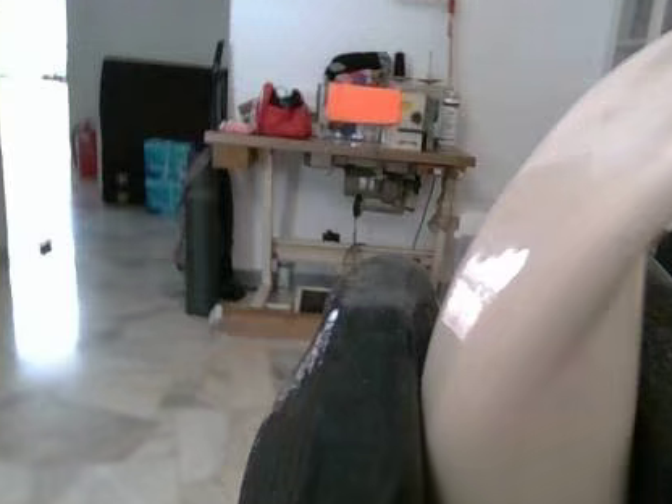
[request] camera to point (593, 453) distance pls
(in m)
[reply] 0.056 m
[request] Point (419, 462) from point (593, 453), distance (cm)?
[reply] 1.6 cm
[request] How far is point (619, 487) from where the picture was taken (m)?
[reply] 0.057 m
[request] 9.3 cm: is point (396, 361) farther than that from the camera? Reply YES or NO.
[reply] NO
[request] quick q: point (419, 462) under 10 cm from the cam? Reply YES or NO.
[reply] YES
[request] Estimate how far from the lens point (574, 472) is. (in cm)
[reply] 5.6 cm
